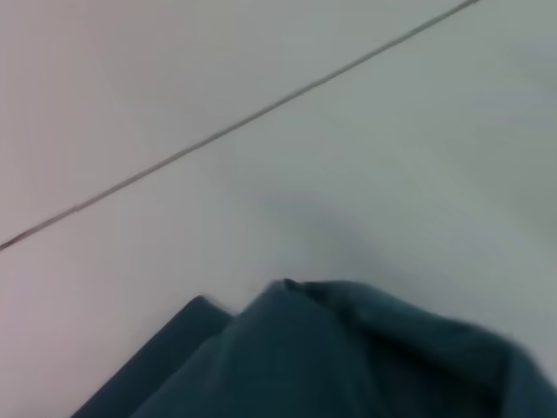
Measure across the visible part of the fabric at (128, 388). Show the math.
Real span ≈ 1.7 cm
Edge pixels: (115, 374), (142, 403)
Span in the image = √((142 - 115)² + (403 - 374)²) = 40 px
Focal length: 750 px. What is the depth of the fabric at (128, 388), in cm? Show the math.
Depth = focal length × real span / span in the image = 750 × 1.7 / 40 = 31.9 cm
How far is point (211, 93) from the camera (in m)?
0.44
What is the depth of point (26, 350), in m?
0.32
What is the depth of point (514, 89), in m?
0.51
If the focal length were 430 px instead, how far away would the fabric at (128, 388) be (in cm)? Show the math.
Depth = focal length × real span / span in the image = 430 × 1.7 / 40 = 18.3 cm
